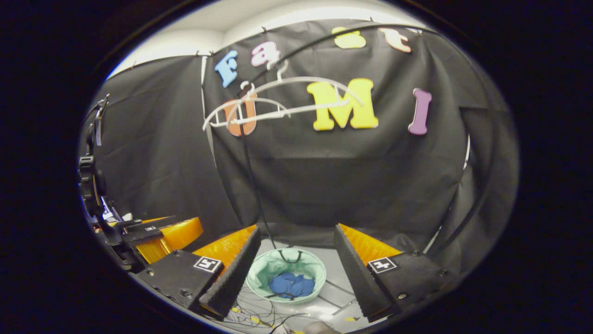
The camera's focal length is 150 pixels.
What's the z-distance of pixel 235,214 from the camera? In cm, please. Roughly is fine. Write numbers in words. One hundred three centimetres.
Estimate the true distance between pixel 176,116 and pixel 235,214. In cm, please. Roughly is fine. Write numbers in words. Ninety-four centimetres.
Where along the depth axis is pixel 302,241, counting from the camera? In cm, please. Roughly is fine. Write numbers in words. Ninety-six centimetres.
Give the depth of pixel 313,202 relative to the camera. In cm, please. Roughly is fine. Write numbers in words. Eighty-eight centimetres.
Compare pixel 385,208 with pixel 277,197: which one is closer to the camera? Pixel 385,208.
